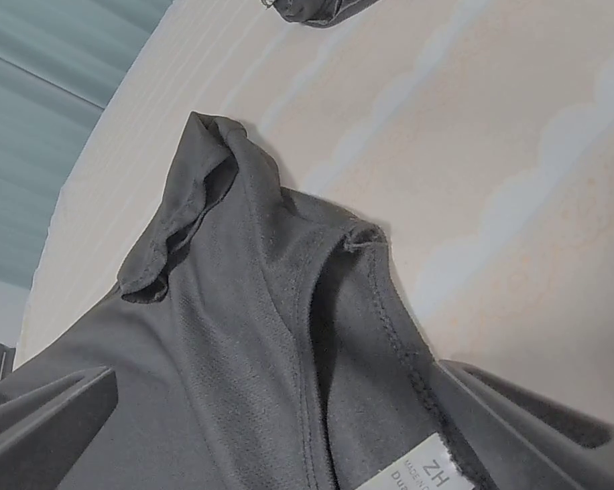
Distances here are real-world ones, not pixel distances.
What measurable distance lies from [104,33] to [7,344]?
2059 mm

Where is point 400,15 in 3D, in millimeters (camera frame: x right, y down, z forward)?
(52, -117, 156)

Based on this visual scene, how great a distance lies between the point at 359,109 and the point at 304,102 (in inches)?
1.83

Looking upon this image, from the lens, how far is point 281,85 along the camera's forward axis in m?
0.217

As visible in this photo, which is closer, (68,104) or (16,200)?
(68,104)

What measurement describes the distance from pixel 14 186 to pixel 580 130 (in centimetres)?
217.7

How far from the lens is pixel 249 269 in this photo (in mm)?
176

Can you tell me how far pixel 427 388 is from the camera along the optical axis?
105mm

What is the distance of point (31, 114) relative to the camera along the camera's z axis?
4.051 feet

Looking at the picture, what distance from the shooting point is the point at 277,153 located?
0.641 ft

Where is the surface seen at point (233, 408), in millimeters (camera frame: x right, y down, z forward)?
(-32, 75, 150)

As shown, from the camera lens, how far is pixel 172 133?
350 mm

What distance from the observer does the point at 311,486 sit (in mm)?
116

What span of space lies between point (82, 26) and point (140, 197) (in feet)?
4.259

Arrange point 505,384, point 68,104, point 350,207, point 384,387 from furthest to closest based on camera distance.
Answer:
point 68,104
point 350,207
point 384,387
point 505,384

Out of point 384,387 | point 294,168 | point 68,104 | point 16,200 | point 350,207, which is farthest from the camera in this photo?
point 16,200

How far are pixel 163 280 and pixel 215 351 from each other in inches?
3.22

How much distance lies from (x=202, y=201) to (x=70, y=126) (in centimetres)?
164.2

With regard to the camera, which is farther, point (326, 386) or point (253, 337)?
point (253, 337)

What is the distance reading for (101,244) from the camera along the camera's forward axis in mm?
423

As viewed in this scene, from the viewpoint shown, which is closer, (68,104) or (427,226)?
(427,226)

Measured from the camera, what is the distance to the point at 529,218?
3.80 inches

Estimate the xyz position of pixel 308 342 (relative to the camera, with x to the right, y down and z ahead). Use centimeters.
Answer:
(0.1, 3.5, 12.5)
